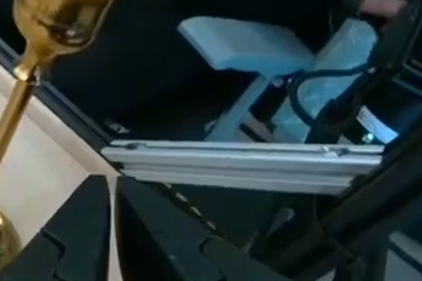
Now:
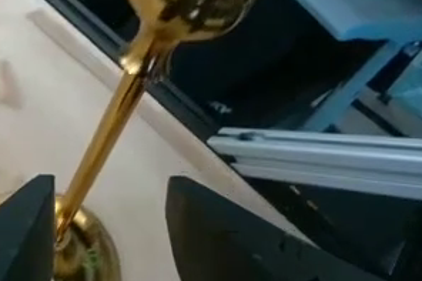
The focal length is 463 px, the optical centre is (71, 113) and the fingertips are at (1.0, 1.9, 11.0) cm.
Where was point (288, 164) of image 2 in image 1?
[165, 168]
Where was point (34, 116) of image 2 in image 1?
out of view
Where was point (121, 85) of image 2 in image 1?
[15, 91]
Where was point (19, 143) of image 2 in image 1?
out of view
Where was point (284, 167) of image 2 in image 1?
[162, 170]
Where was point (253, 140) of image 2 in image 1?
[137, 149]
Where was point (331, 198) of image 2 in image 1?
[199, 193]
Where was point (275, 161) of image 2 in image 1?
[155, 166]
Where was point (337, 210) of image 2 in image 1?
[204, 202]
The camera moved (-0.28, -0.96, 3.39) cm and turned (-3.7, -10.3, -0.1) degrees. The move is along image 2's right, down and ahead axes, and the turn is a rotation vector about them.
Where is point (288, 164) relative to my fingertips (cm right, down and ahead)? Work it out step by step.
In image 1: (165, 168)
Lens distortion: small
With the camera's turn undone = (165, 168) rotated by (3.7, 10.3, 0.1) degrees = (255, 140)
Shift in x = 255 - 288 = -33 px
Pixels from centre = 255 - 71 = 184 px
Depth = (focal length * move right - pixels from centre * move ahead) / shift = (463 * (-0.28) - 184 * 3.39) / (-33) = (-129.64 - 623.76) / (-33) = -753.4 / (-33) = 22.8 cm
Right of the camera = (x - centre x) * depth / focal length = (288 - 71) * 22.8 / 463 = 10.7 cm
Down from the camera = (y - centre y) * depth / focal length = (164 - 113) * 22.8 / 463 = 2.5 cm
Offset = (right, down, depth) - fingertips = (10.7, 2.5, 22.8) - (1.0, 1.9, 11.0) = (9.7, 0.6, 11.8) cm
Between the fingers? no
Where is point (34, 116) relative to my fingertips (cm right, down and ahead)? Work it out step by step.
In image 1: out of view, so can't triangulate
Estimated depth ~ 22.0 cm
Right of the camera = (x - centre x) * depth / focal length = (34 - 71) * 22.0 / 463 = -1.8 cm
Down from the camera = (y - centre y) * depth / focal length = (116 - 113) * 22.0 / 463 = 0.1 cm
Offset = (right, down, depth) - fingertips = (-1.8, 0.1, 22.0) - (1.0, 1.9, 11.0) = (-2.8, -1.8, 11.0) cm
Between the fingers? no
